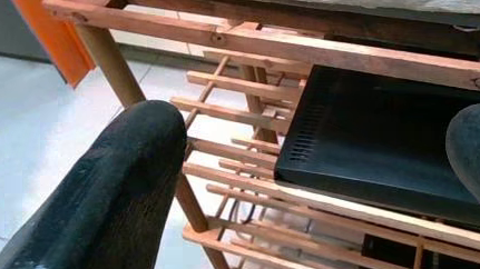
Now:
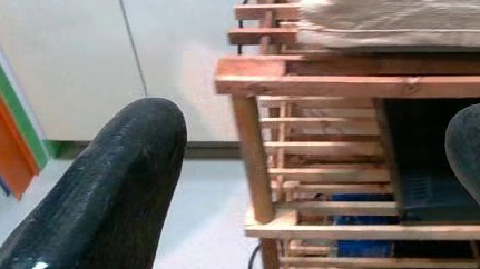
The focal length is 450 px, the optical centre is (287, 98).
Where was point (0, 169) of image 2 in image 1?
[57, 60]
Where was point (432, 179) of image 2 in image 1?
[320, 144]
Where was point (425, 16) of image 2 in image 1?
out of view
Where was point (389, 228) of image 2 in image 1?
[266, 184]
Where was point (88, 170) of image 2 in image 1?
on the gripper
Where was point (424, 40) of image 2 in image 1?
out of view
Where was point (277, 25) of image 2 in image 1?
out of view
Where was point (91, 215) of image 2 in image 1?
on the gripper
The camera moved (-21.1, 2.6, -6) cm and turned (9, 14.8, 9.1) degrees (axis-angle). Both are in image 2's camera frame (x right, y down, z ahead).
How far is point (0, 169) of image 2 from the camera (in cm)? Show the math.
Same point in image 1: (57, 60)
Lens distortion: small
Corrected for the turn = (57, 60) rotated by (-9, -14.8, -9.1) degrees = (-116, 185)
Shift in x = -116 − 0 = -116 px
Pixels from centre = -116 − 287 = -403 px
Depth = (focal length × move right − pixels from centre × move ahead) ÷ shift = (450 × (-21.1) − (-403) × (-6)) ÷ (-116) = (-9495 − 2418) ÷ (-116) = -11913 ÷ (-116) = 102.7 cm
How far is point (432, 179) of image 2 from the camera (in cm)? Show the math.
Same point in image 1: (320, 144)
Lens distortion: small
Corrected for the turn = (320, 144) rotated by (-9, -14.8, -9.1) degrees = (215, 222)
Shift in x = 215 − 432 = -217 px
Pixels from centre = 215 − 287 = -72 px
Depth = (focal length × move right − pixels from centre × move ahead) ÷ shift = (450 × (-21.1) − (-72) × (-6)) ÷ (-217) = (-9495 − 432) ÷ (-217) = -9927 ÷ (-217) = 45.7 cm
